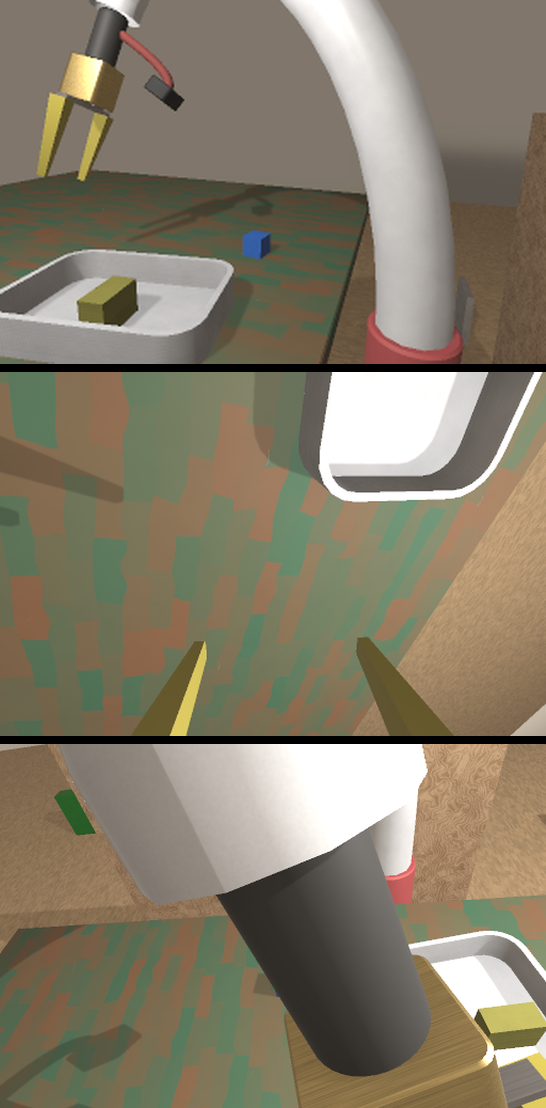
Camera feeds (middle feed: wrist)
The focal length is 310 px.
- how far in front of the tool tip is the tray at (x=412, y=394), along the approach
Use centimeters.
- 12.6 cm
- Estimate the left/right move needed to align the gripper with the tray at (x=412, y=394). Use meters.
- 0.106 m right
